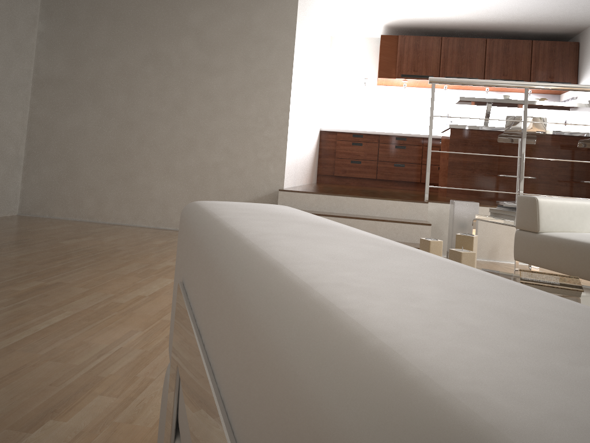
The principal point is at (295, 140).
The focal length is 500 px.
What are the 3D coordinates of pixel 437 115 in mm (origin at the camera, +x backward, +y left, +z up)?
(-7780, -2199, 394)

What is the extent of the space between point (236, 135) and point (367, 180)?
10.7 ft

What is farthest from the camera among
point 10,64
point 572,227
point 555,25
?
point 555,25

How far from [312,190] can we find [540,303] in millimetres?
4213

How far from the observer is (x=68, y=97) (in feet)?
15.6

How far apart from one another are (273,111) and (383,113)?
3782 millimetres

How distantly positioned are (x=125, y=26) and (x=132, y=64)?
37cm

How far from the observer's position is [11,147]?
4592mm

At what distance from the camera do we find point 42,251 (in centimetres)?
312

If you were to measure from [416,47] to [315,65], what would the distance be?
6.22ft

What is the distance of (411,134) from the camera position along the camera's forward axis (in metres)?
7.17

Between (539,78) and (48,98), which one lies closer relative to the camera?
(48,98)

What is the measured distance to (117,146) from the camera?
464 centimetres

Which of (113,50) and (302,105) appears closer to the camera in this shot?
(113,50)

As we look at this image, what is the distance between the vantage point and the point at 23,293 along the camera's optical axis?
2.19 meters

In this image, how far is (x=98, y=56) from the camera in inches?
186

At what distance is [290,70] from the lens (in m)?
4.47

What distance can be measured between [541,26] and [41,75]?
6179 mm

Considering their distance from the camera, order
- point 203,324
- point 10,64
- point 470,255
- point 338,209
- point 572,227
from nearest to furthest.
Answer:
point 203,324
point 470,255
point 572,227
point 338,209
point 10,64

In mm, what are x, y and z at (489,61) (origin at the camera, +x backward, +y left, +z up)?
(-7116, -2742, 1116)

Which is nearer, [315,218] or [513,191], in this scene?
[315,218]

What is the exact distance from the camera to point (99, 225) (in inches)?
174

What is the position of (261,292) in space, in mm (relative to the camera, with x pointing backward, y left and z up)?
(-243, 16, -73)
